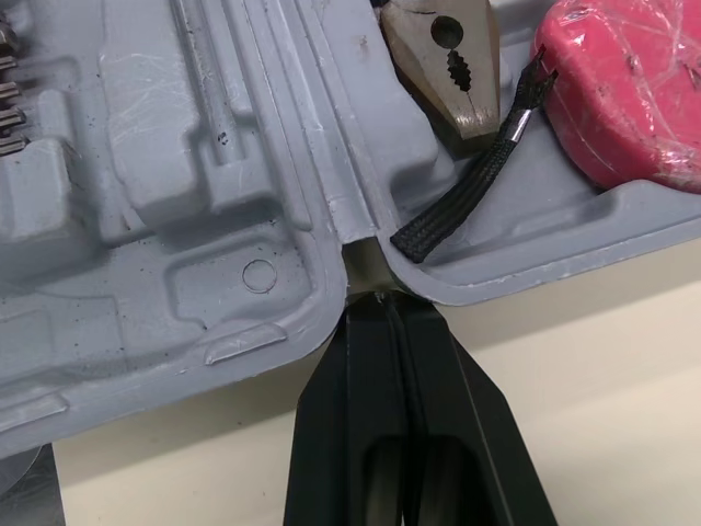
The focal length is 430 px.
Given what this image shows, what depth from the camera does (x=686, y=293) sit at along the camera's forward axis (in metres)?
0.105

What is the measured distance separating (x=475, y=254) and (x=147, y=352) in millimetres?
77

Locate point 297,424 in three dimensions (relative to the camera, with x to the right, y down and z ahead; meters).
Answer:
(-0.008, 0.023, 0.063)

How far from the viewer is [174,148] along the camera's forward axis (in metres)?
0.098

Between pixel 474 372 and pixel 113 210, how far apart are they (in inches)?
3.46

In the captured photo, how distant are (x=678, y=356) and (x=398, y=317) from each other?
0.247 ft

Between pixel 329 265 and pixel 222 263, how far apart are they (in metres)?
0.030

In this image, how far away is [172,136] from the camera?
98 millimetres

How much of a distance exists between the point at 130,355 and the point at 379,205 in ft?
0.215

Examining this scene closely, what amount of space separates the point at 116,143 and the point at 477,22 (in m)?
0.093

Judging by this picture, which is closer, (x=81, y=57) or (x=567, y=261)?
(x=567, y=261)

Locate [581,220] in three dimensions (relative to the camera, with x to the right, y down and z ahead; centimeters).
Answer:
(5.1, -1.0, 9.6)

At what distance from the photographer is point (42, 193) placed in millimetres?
97

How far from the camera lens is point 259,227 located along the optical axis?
0.332ft

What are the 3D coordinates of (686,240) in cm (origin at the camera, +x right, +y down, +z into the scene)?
(7.1, -0.6, 9.1)

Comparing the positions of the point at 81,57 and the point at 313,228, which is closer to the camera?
the point at 313,228

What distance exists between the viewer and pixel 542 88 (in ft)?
0.338

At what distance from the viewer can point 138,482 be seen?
3.78 inches

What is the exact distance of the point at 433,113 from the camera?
105 millimetres

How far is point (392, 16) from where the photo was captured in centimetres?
10.9
